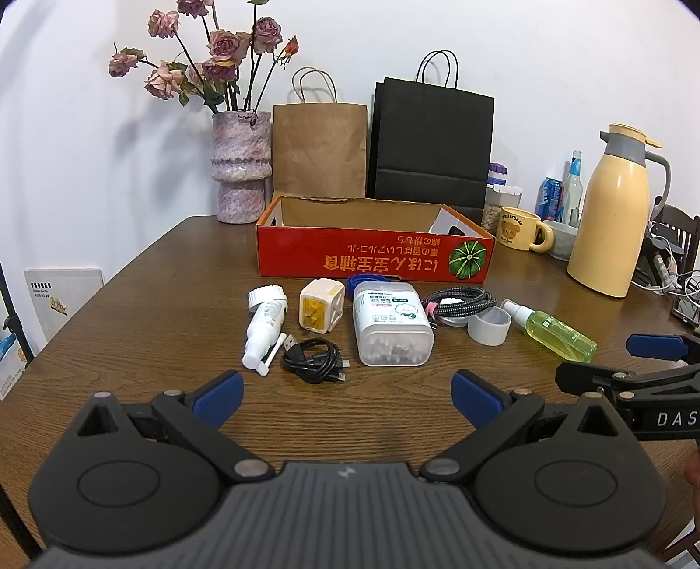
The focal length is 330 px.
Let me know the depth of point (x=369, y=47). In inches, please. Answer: 23.6 inches
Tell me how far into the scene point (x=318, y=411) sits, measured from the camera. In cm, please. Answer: 22.8 centimeters
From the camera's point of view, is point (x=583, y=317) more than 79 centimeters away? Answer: nope
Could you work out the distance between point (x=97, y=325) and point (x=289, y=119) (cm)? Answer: 55.9 centimeters
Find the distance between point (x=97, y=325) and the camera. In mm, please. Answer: 292 millimeters
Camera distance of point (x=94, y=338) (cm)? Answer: 27.0 centimeters
